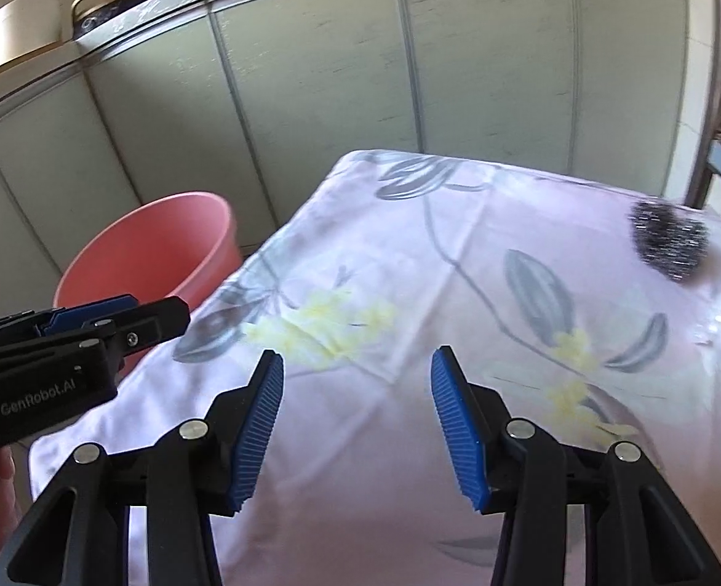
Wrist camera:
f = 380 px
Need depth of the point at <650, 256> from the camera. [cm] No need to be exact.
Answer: 22 centimeters
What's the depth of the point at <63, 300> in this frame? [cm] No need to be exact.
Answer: 32 centimeters
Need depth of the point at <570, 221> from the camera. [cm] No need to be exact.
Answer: 27 centimeters
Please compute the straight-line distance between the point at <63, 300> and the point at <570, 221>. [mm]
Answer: 500 millimeters
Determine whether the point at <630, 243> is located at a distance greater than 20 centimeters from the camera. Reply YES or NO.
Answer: YES
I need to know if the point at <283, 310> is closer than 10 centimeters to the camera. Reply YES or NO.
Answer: NO
